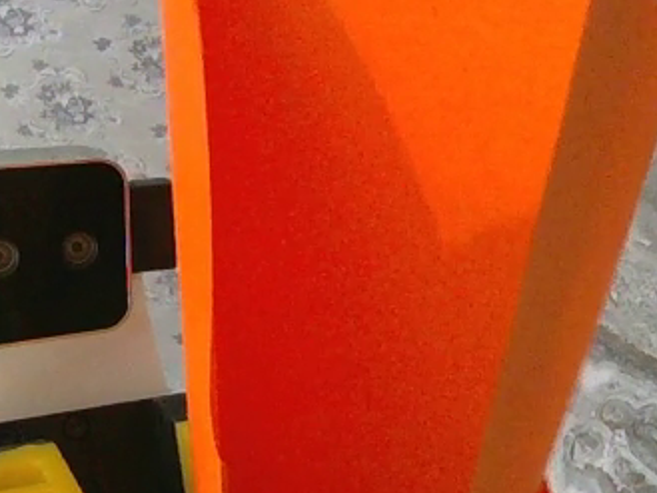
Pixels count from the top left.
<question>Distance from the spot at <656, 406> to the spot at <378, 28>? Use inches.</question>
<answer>11.8 inches</answer>
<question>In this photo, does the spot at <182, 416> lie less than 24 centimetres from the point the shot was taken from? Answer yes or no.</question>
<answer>yes</answer>
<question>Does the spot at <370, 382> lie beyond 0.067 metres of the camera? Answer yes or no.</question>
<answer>yes</answer>
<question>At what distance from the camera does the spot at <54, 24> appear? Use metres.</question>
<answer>0.622 metres</answer>
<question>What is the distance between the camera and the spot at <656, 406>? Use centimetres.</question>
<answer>35.3 centimetres</answer>
